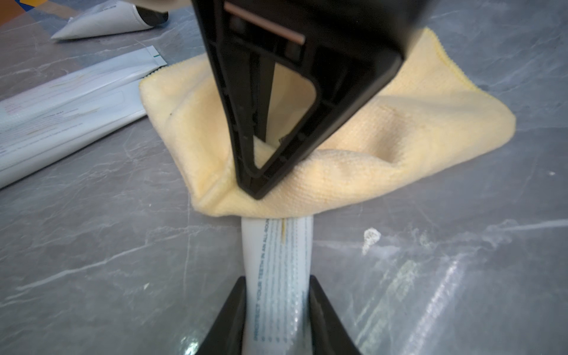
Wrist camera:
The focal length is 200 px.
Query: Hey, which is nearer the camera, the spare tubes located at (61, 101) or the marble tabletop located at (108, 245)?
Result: the marble tabletop
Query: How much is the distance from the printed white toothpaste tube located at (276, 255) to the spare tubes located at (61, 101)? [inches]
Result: 8.4 in
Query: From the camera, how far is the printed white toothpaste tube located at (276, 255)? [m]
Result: 0.094 m
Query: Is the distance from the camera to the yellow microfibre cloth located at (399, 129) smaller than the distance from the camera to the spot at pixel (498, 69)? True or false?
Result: true
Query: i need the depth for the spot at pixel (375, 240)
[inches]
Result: 4.2 in
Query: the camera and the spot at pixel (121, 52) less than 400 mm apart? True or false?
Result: true
